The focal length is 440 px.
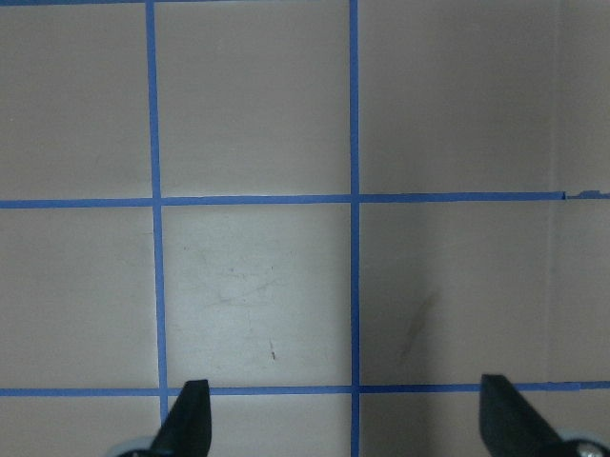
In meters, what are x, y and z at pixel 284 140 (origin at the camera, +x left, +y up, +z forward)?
(0.028, 0.108, 0.529)

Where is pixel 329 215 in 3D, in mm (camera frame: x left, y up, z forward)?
(-26, 18, 536)

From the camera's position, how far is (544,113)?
52.8cm

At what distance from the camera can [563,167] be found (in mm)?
533

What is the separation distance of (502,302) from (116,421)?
0.505 m

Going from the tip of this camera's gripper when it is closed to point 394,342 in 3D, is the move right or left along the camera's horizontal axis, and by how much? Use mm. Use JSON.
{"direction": "right", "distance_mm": 95}

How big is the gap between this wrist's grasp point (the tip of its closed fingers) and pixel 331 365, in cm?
40.6

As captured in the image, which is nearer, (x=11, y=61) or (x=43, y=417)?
(x=11, y=61)

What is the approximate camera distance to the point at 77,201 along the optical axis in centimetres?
53.4

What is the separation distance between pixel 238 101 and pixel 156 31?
12.5cm

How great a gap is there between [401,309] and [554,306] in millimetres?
189

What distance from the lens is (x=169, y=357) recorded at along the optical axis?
1.804 feet

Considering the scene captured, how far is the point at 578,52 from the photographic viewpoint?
20.56 inches

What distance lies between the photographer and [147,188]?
1.751 ft

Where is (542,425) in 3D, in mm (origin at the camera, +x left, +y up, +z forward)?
(-61, -50, 114)

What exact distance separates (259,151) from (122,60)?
194 millimetres

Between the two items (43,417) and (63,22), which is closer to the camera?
(63,22)

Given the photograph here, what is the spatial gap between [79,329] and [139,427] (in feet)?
0.472

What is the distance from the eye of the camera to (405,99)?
1.725 feet

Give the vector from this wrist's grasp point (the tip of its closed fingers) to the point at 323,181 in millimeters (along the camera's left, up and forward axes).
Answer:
(-7, 117, 373)

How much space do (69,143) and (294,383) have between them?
1.314 ft

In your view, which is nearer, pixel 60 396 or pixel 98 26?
pixel 98 26

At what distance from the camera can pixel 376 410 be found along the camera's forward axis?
0.555m

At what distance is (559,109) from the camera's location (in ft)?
1.730

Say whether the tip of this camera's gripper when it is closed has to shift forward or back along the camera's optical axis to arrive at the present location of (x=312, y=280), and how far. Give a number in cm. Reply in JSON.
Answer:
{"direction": "forward", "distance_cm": 38.2}
